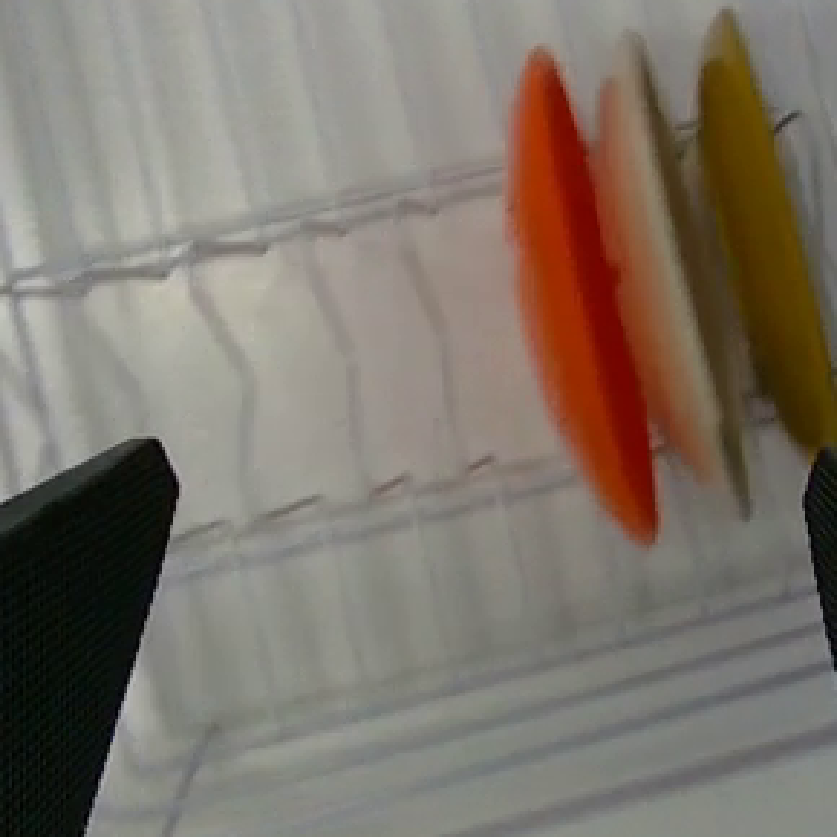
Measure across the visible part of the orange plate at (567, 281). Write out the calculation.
True size ≈ 11.8 cm
Opposite edges: (519, 83), (618, 519)
Apparent size = √((618 - 519)² + (519 - 83)²) = 447 px
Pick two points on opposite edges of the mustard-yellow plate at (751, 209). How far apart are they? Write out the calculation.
True size ≈ 1.9 cm
Opposite edges: (723, 243), (796, 224)
Apparent size = √((796 - 723)² + (243 - 224)²) = 75 px
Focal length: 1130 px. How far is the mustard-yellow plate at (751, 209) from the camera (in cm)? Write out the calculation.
Distance from the camera = focal length · true size / apparent size = 1130 · 1.9 / 75 = 28.6 cm
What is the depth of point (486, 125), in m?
0.408
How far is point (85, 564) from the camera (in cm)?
12.3
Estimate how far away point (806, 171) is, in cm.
41.7
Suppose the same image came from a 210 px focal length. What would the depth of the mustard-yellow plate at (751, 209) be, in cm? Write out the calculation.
Distance from the camera = focal length · true size / apparent size = 210 · 1.9 / 75 = 5.3 cm
